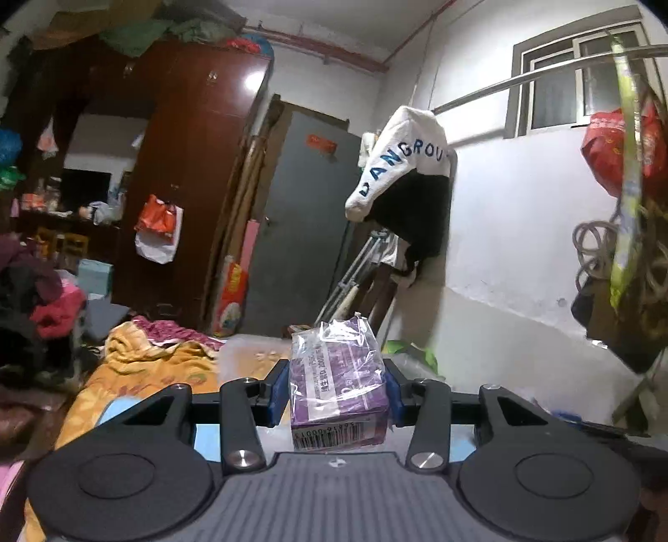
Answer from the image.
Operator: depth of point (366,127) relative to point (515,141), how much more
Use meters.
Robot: 1.70 m
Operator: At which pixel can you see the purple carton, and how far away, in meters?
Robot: (338,386), 0.13 m
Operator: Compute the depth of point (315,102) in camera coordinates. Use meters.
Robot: 2.50 m
